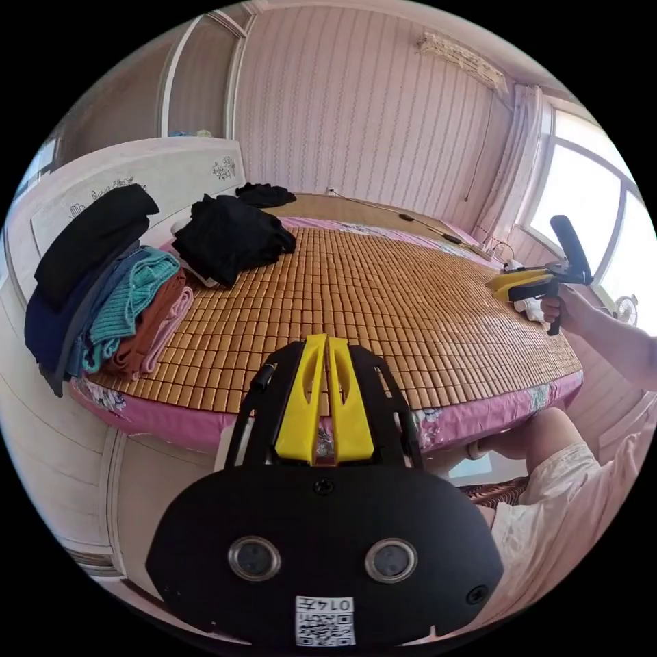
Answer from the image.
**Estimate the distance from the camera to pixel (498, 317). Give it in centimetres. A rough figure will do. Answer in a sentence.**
In this image, the depth of pixel (498, 317) is roughly 60 cm.

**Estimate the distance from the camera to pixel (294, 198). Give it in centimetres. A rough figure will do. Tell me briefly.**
The camera depth at pixel (294, 198) is 132 cm.

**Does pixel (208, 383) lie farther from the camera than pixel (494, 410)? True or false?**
false

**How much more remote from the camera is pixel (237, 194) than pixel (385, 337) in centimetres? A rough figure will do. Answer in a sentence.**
Behind pixel (385, 337), at a greater camera distance, sits pixel (237, 194), by 81 cm.

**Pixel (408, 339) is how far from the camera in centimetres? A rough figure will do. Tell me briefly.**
Looking through the camera, pixel (408, 339) is about 44 cm away.

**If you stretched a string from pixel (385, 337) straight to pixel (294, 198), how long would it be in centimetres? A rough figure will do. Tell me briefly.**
The distance separating pixel (385, 337) and pixel (294, 198) is roughly 148 cm.

